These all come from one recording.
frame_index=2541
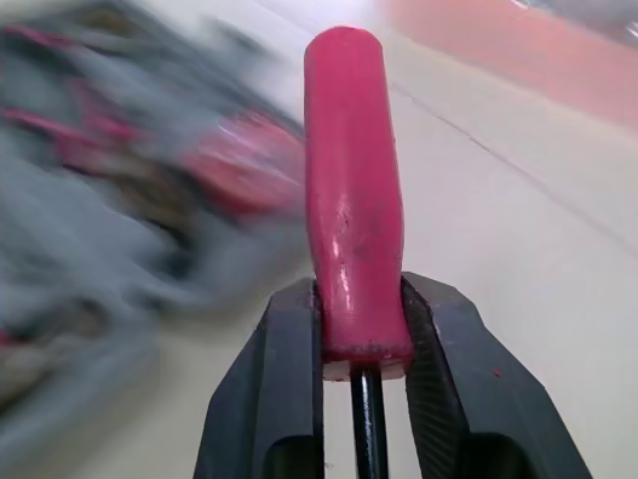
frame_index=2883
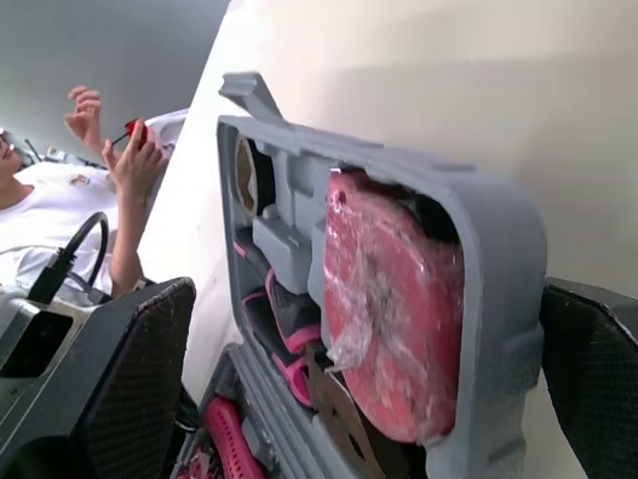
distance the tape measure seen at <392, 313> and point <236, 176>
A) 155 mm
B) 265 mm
A)

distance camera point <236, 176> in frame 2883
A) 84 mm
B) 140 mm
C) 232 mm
C)

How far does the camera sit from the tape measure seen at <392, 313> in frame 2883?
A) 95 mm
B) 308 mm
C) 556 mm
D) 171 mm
A)

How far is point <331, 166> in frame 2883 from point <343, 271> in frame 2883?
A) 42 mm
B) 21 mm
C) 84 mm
A)

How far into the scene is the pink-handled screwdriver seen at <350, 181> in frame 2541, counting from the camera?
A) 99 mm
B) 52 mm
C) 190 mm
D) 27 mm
A)

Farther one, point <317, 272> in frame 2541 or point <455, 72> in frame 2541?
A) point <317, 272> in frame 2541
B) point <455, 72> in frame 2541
B)

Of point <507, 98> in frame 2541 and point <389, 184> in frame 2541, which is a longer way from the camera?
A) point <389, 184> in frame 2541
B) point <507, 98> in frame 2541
B)

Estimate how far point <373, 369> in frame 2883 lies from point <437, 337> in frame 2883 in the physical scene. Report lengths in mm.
24 mm

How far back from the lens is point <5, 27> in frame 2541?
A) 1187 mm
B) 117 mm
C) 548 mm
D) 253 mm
D)

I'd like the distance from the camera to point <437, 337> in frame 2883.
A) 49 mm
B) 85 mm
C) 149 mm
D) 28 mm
B)

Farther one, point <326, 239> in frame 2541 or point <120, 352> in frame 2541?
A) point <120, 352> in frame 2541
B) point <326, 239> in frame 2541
A)

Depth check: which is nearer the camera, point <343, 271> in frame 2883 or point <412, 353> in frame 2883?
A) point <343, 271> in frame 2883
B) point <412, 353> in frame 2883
B)

